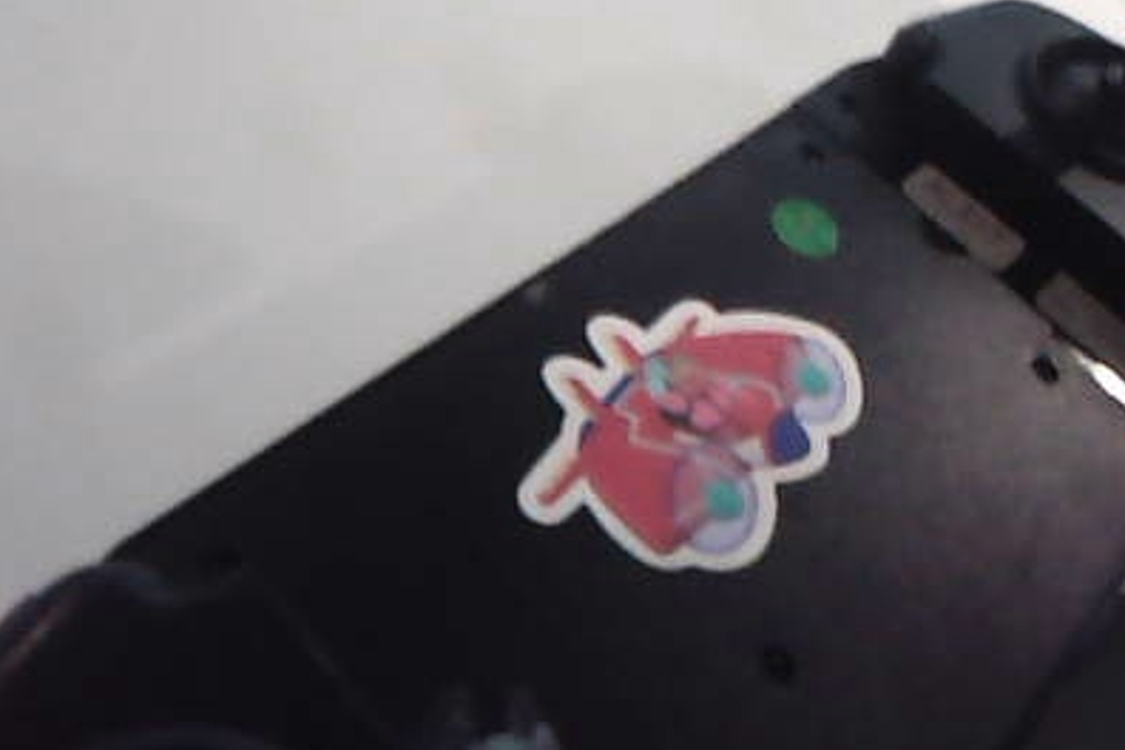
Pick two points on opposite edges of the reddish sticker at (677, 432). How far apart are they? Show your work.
True size ≈ 3.4 cm
Edges: (567, 410), (826, 462)
Size in pixels = √((826 - 567)² + (462 - 410)²) = 264 px
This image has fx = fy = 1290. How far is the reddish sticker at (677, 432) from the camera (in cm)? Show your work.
Distance from the camera = focal length × true size / size in pixels = 1290 × 3.4 / 264 = 16.6 cm
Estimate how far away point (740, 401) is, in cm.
16.3
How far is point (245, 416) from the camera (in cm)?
16.9
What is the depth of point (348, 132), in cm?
20.0
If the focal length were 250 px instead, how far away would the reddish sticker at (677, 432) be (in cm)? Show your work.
Distance from the camera = focal length × true size / size in pixels = 250 × 3.4 / 264 = 3.2 cm
